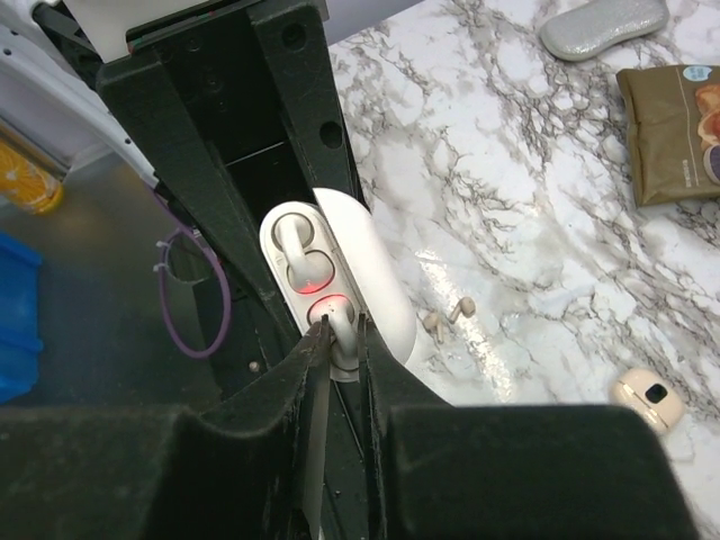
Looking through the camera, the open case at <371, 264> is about 13.7 centimetres away.
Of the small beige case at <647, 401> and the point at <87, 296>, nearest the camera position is the small beige case at <647, 401>.
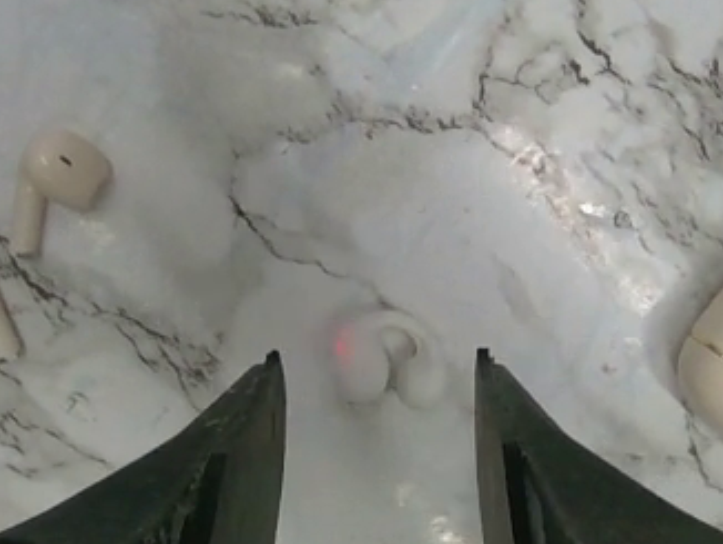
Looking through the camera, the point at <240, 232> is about 20.7 centimetres away.
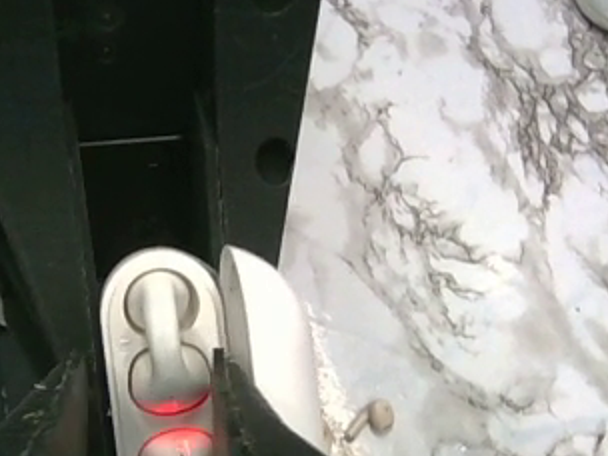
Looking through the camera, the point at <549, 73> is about 63.2 centimetres away.
